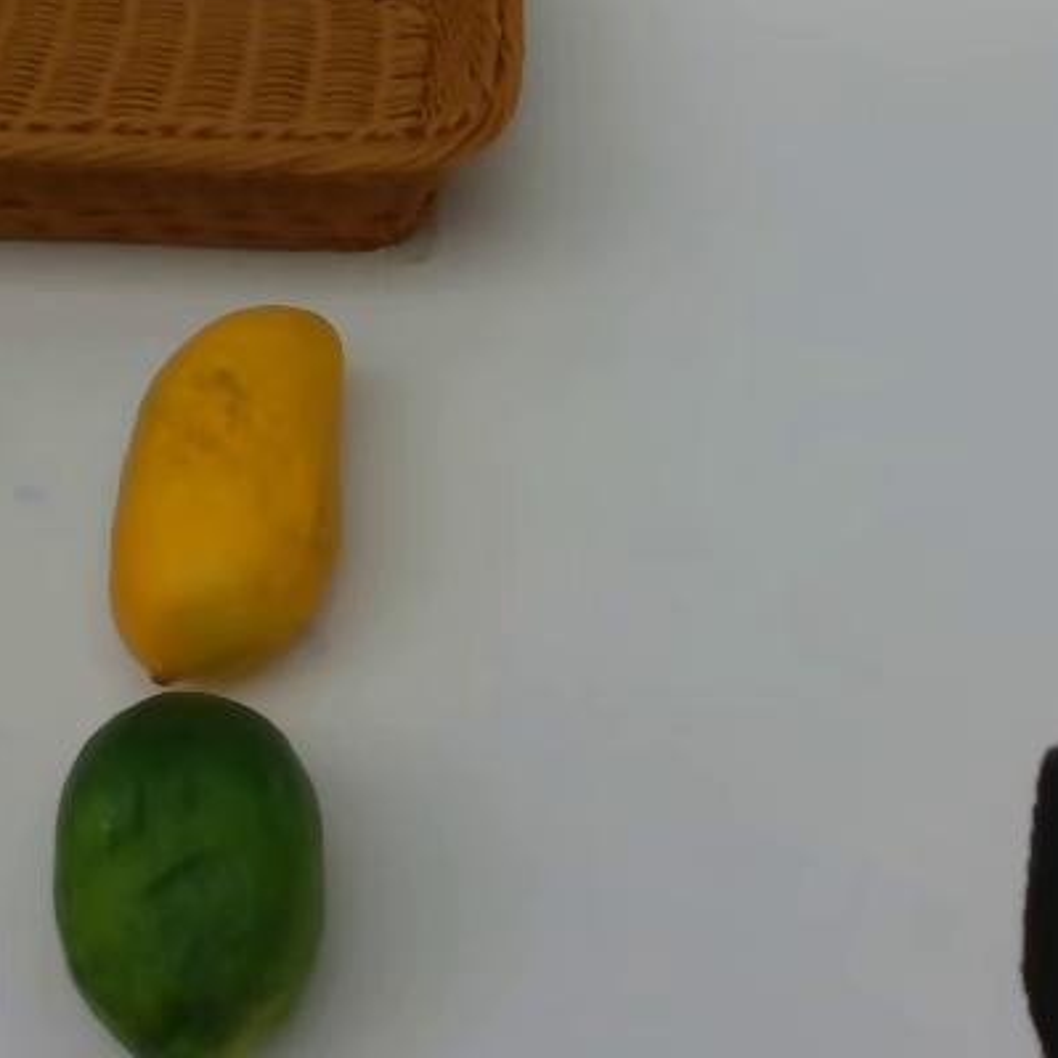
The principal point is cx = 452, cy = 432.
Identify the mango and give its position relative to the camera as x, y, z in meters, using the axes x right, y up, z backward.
(-0.057, -0.014, -0.405)

